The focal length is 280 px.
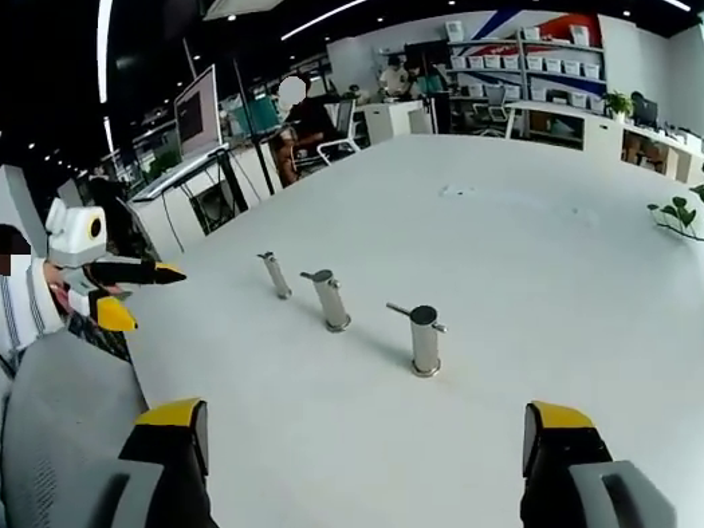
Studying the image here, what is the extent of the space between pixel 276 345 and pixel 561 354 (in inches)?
11.08

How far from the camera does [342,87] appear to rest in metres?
5.11

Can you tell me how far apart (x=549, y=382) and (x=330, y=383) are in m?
0.19

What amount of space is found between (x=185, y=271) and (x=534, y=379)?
1.899 ft

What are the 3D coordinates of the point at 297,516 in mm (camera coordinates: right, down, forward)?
(-39, 175, 137)

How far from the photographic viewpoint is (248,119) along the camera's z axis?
1697 millimetres

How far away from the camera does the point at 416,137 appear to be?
1041 millimetres

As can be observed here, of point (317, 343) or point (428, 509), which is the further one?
point (317, 343)

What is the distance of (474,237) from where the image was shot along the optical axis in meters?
0.37

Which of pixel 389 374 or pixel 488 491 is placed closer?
pixel 488 491

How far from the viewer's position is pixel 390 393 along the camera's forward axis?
21.3cm

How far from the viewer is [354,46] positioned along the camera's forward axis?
15.111 ft

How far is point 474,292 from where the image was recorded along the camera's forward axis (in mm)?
286

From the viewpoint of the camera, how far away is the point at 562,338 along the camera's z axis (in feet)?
0.68

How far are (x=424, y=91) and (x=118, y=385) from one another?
13.929 ft

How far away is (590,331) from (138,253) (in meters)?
4.11

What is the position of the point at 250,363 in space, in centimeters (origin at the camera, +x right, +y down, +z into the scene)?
(-10.7, 10.3, 27.1)

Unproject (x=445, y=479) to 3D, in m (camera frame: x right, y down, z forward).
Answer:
(0.064, 0.143, 0.143)

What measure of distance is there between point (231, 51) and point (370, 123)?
2.23 m

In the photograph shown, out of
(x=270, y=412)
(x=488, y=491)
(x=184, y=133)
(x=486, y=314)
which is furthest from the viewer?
(x=184, y=133)

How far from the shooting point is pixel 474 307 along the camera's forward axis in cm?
26.9

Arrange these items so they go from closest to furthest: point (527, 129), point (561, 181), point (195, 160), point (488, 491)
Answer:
point (488, 491) < point (561, 181) < point (195, 160) < point (527, 129)

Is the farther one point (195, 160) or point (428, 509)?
point (195, 160)
